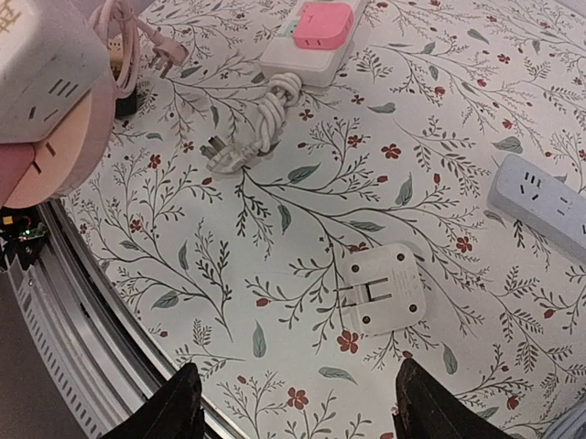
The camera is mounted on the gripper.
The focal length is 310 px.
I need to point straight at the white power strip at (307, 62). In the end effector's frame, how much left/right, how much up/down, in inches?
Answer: Right 1 in; up 4 in
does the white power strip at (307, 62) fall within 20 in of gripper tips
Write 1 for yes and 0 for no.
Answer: 1
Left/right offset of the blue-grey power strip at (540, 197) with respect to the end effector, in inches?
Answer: Right 8 in
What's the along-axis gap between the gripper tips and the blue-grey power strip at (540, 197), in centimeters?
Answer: Approximately 13 cm
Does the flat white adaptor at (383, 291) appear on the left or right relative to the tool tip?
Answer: Right
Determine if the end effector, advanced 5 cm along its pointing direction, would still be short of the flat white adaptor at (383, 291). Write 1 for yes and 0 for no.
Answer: 1
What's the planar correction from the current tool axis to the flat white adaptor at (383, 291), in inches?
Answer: Right 3 in; down 2 in
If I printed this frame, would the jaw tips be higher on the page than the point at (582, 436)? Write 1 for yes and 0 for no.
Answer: 1
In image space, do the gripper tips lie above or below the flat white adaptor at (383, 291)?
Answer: Below
